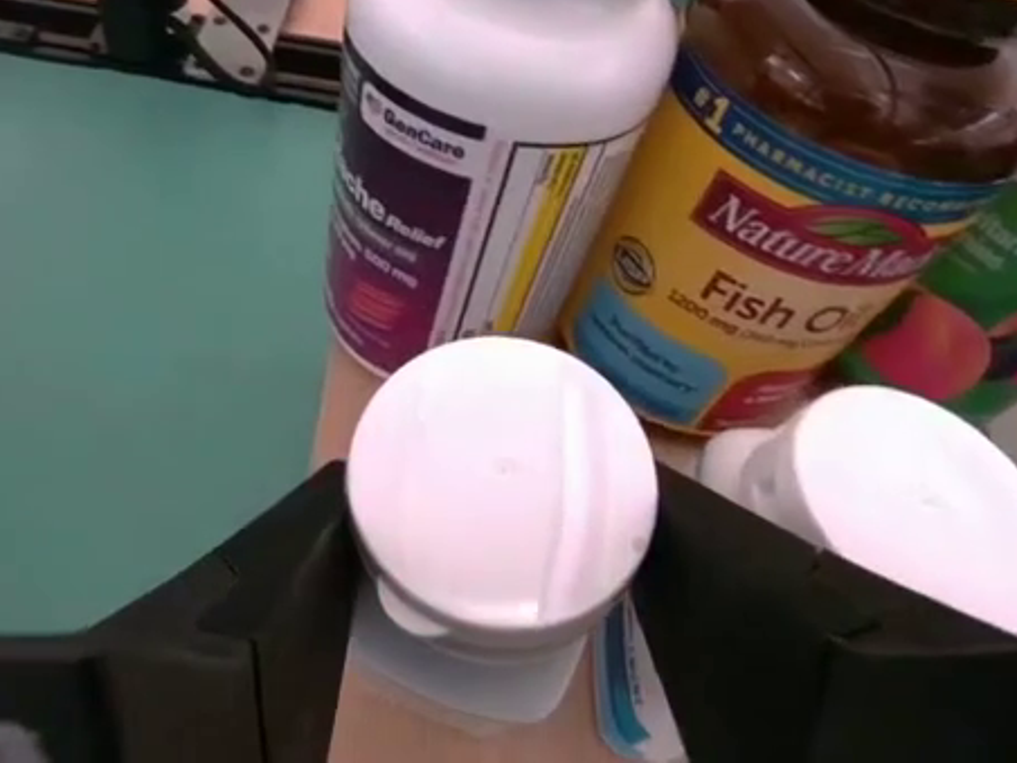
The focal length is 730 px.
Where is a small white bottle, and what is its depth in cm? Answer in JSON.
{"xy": [509, 43], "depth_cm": 12.0}
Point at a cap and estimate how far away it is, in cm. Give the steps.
Pixel: (498, 460)
Edges: (454, 342), (551, 633)
Size in pixels = √((551 − 454)² + (633 − 342)²) = 307 px
Physical size ≈ 3.9 cm
Depth = focal length × physical size ÷ size in pixels = 730 × 3.9 ÷ 307 = 9.3 cm
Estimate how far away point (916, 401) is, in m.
0.109
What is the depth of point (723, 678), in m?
0.074
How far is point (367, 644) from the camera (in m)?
0.103
